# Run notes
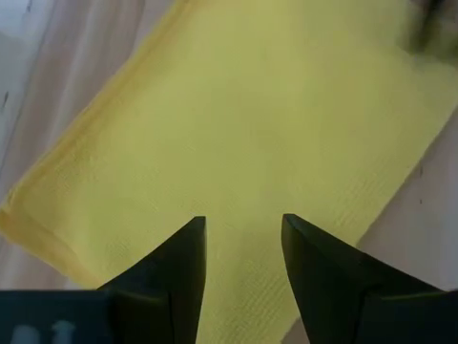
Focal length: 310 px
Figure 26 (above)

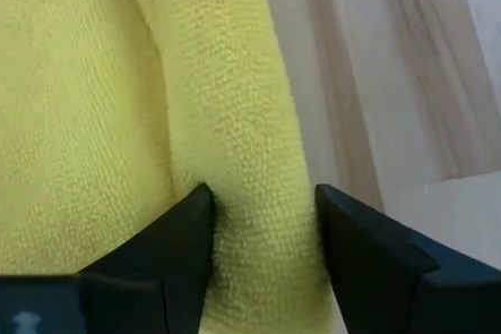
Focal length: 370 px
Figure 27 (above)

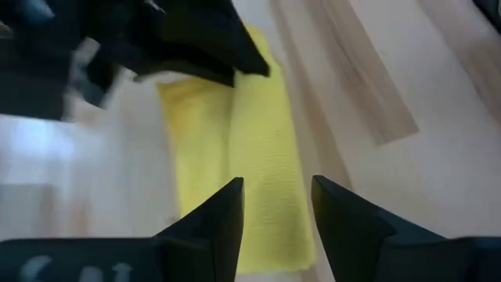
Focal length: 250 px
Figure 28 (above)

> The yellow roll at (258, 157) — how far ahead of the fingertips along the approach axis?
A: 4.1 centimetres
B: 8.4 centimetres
A
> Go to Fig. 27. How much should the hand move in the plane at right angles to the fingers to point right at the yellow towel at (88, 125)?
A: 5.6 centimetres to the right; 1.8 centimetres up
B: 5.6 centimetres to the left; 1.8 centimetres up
B
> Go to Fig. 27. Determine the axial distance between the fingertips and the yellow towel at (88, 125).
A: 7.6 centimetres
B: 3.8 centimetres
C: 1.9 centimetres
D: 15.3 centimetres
C
